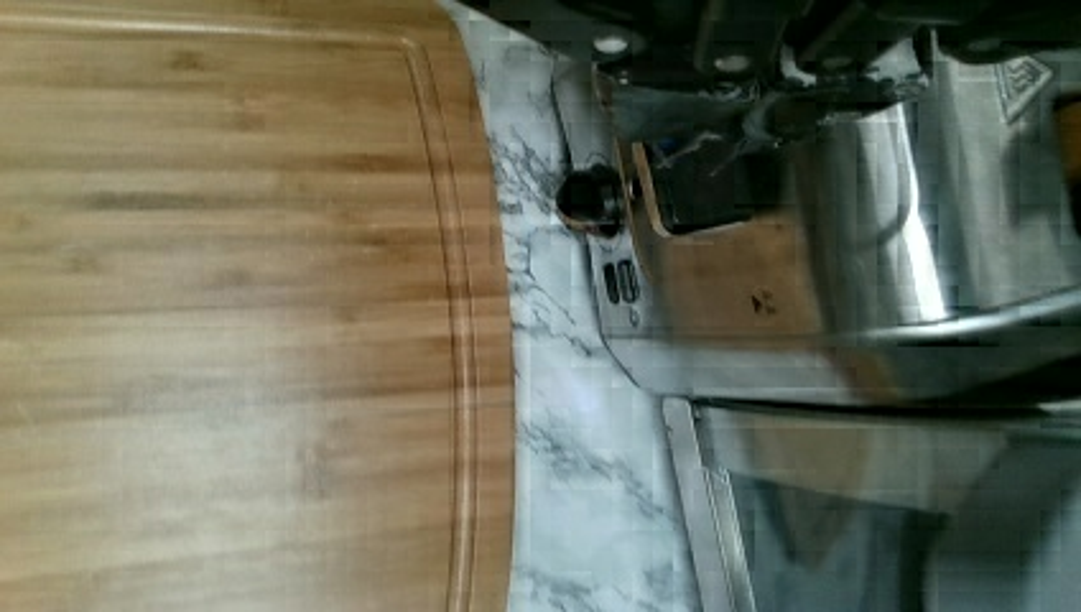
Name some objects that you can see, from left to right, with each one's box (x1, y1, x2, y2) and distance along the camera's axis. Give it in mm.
1. wooden cutting board: [0, 0, 512, 612], 296 mm
2. stainless steel toaster: [586, 54, 1081, 405], 192 mm

